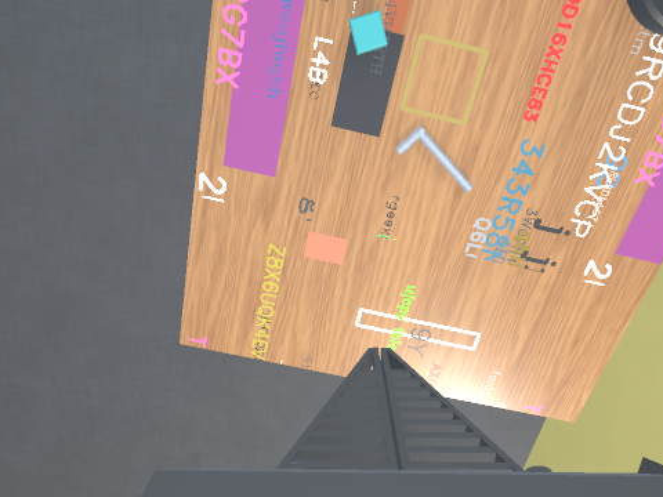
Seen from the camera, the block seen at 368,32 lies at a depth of 0.29 m.
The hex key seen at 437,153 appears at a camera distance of 0.33 m.
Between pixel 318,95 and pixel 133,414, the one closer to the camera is pixel 318,95.
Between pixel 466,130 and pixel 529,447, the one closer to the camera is pixel 466,130.
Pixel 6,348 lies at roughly 0.43 m from the camera.
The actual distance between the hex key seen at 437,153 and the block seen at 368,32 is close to 0.10 m.
